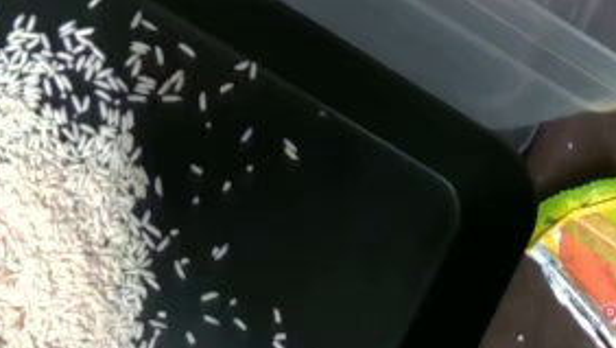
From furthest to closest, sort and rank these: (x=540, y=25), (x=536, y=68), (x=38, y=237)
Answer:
1. (x=38, y=237)
2. (x=536, y=68)
3. (x=540, y=25)

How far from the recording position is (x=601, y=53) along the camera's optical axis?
19.5cm

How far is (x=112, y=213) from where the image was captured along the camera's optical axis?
10.10 inches

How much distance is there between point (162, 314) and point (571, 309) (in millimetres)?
168

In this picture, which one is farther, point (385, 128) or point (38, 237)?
point (385, 128)

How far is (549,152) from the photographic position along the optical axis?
304 millimetres

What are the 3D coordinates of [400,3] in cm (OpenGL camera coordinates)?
(2.7, 5.1, -22.0)

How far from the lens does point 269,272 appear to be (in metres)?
0.269

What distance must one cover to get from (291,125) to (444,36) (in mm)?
74

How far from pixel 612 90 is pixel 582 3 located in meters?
0.116

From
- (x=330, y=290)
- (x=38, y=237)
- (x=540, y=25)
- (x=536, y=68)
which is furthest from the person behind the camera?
(x=330, y=290)

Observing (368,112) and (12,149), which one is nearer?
(12,149)

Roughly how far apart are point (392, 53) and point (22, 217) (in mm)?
143

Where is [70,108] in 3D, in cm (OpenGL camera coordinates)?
(-8.7, 2.4, -25.7)

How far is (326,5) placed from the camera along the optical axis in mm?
242

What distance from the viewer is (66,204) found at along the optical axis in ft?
0.829

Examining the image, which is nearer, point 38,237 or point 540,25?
point 540,25

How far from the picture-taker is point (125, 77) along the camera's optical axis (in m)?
0.264

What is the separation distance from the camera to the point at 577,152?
308mm

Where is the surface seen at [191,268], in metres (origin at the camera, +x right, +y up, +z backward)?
(-0.044, -0.035, -0.262)

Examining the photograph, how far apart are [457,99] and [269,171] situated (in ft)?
0.247

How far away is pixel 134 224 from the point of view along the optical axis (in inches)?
10.16

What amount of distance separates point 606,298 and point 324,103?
143 mm
